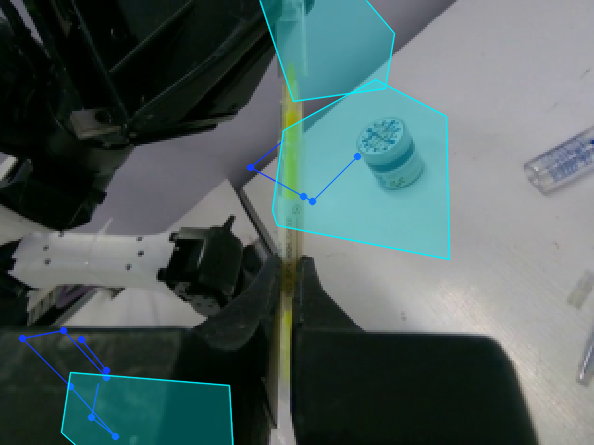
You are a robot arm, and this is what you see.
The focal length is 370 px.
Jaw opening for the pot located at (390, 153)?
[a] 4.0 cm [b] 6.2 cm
[b]
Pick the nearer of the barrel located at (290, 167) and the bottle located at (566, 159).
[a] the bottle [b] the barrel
[b]
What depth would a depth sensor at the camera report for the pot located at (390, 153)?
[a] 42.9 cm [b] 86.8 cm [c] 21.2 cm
[a]
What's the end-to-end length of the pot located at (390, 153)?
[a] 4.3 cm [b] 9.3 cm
[b]
